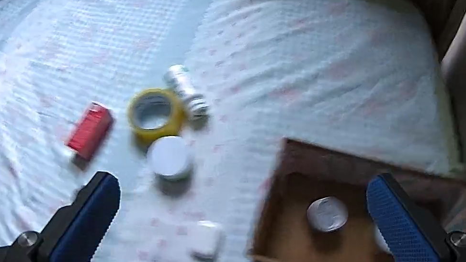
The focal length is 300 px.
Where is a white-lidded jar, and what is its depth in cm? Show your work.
Location: (170, 156)
Edges: (165, 136), (173, 183)
Size in the image = sqrt((173 - 165)^2 + (183 - 136)^2) = 48 px
Physical size: about 7.8 cm
Depth = focal length * physical size / size in the image = 300 * 7.8 / 48 = 48.8 cm
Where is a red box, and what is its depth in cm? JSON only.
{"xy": [90, 131], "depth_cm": 49.1}
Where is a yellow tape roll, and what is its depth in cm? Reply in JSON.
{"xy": [156, 116], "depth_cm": 55.2}
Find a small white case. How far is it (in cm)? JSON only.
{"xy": [206, 239], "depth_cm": 40.7}
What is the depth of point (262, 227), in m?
0.36
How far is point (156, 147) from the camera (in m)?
0.47
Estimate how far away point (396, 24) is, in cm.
67.6
